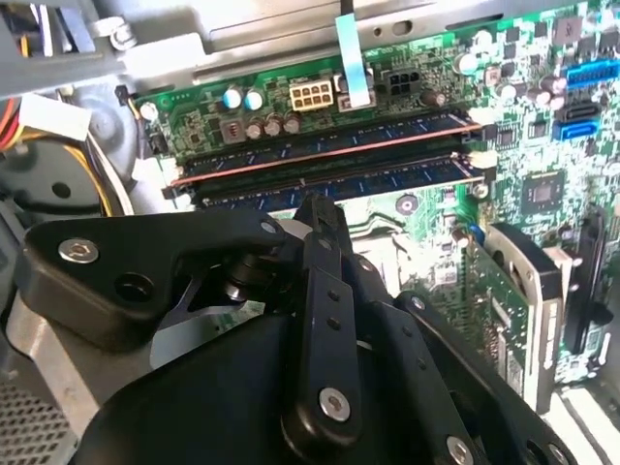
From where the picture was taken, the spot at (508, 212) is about 209 mm away.
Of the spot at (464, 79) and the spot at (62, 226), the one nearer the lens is the spot at (62, 226).
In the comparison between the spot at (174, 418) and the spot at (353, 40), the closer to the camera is the spot at (174, 418).
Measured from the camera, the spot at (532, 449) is 77 mm away.
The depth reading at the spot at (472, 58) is 165 mm.
